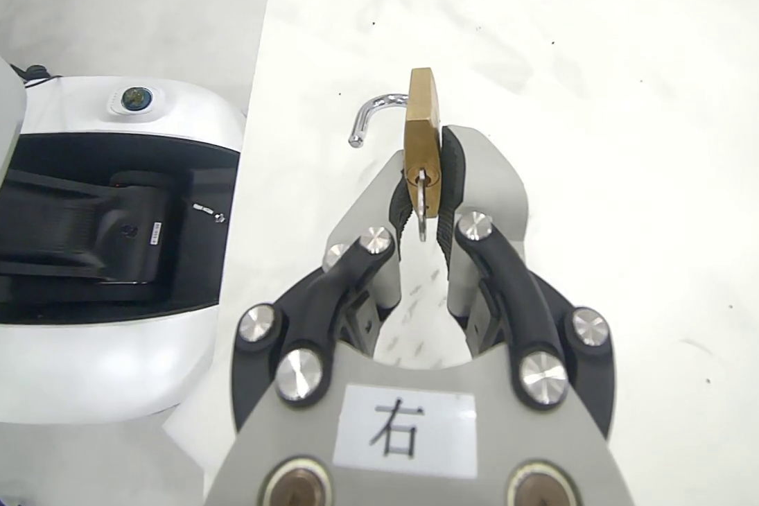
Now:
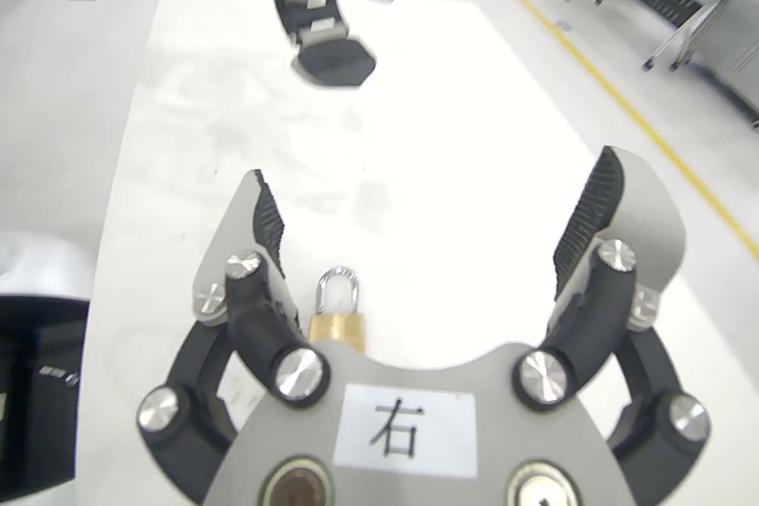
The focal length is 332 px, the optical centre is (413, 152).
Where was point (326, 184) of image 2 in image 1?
[506, 53]
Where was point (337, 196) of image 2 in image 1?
[521, 70]
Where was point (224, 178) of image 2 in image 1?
[383, 29]
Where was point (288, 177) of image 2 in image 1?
[459, 38]
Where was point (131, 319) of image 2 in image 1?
[284, 171]
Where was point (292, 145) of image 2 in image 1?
out of view
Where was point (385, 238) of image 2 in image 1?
[581, 132]
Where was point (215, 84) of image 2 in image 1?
out of view
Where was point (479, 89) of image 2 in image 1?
out of view
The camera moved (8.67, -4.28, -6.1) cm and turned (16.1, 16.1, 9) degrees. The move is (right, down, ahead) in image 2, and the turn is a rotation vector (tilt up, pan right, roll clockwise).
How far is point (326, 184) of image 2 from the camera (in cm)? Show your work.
In image 1: (506, 53)
Lens distortion: small
Without the rotation = (506, 53) rotated by (-16.1, -16.1, -9) degrees = (400, 146)
Parallax in x = 400 - 326 = 74 px
Pixels from centre = 400 - 413 = -13 px
Depth = (focal length · move right - pixels from centre · move ahead) / parallax = (332 · 8.67 - (-13) · (-6.1)) / 74 = (2878.44 - 79.3) / 74 = 2799.14 / 74 = 37.8 cm
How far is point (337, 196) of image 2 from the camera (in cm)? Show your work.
In image 1: (521, 70)
Lens distortion: small
Without the rotation = (521, 70) rotated by (-16.1, -16.1, -9) degrees = (416, 159)
Parallax in x = 416 - 337 = 79 px
Pixels from centre = 416 - 413 = 3 px
Depth = (focal length · move right - pixels from centre · move ahead) / parallax = (332 · 8.67 - 3 · (-6.1)) / 79 = (2878.44 - (-18.3)) / 79 = 2896.74 / 79 = 36.7 cm
